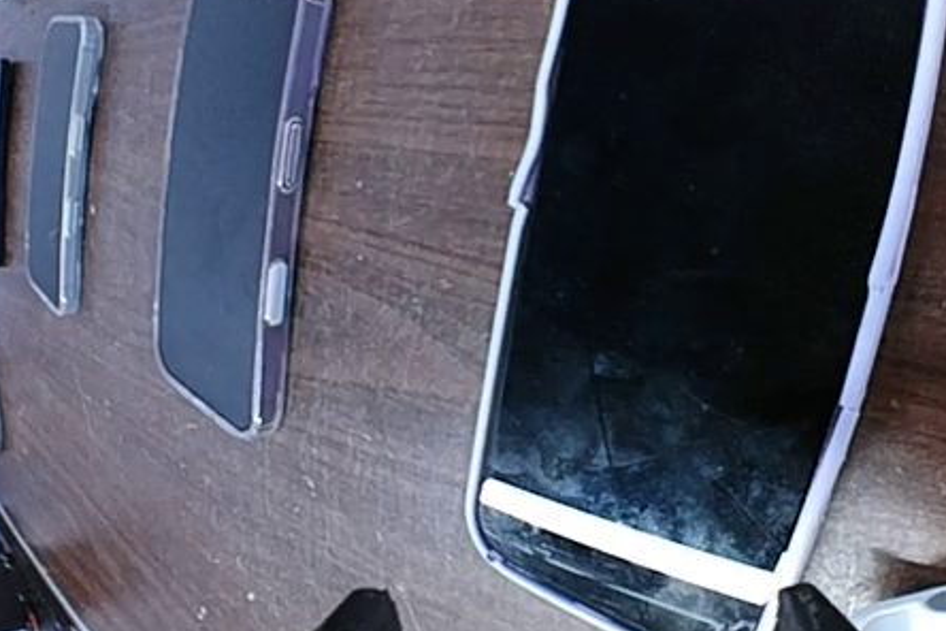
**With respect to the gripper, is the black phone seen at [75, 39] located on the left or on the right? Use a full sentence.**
The side of the gripper that the black phone seen at [75, 39] is on is the left.

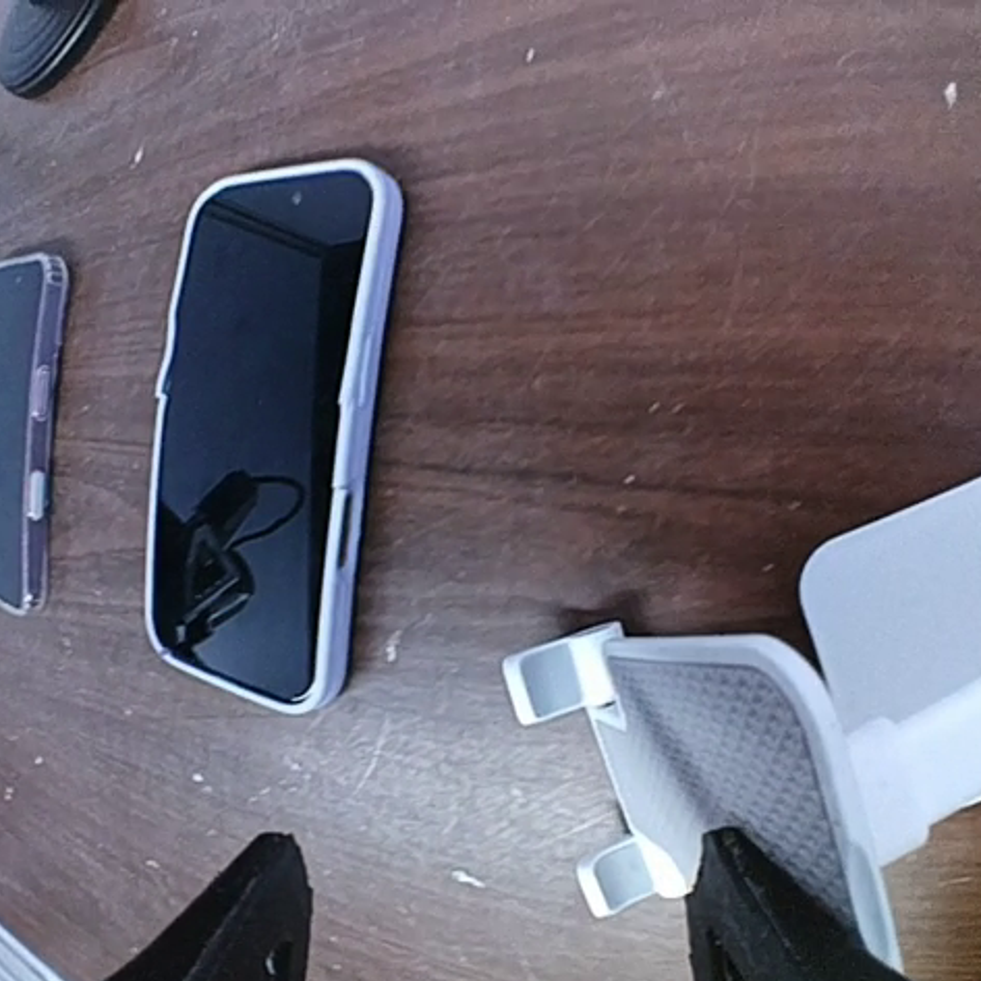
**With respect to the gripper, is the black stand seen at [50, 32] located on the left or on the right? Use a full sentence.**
The side of the gripper that the black stand seen at [50, 32] is on is the left.

